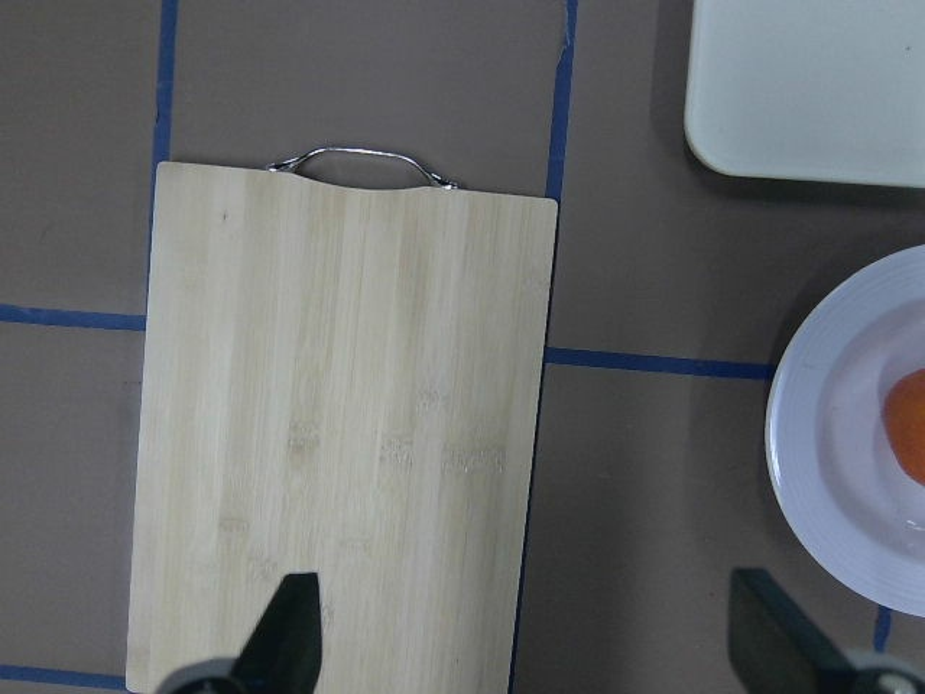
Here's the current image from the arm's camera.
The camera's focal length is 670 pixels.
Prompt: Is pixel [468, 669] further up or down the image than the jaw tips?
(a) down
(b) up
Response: (a)

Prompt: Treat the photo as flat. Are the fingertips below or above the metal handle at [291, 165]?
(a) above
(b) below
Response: (b)

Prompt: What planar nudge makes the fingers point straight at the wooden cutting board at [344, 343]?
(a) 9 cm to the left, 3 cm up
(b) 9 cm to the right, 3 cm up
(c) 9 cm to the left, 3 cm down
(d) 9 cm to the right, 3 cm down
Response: (a)

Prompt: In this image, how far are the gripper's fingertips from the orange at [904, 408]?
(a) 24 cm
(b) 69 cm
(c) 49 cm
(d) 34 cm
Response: (d)

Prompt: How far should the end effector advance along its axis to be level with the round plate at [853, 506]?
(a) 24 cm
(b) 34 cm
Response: (a)

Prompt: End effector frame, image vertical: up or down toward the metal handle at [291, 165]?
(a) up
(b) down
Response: (a)

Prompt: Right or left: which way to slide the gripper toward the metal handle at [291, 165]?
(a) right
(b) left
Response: (b)

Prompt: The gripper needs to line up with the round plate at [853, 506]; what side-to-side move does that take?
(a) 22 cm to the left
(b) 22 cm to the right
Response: (b)

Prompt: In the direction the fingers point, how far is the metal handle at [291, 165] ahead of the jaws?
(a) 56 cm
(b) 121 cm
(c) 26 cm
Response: (c)

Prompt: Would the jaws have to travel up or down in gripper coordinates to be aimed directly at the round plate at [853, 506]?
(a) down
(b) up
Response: (a)

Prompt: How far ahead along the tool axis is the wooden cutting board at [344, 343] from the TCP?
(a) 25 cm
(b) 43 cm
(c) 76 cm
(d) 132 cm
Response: (a)

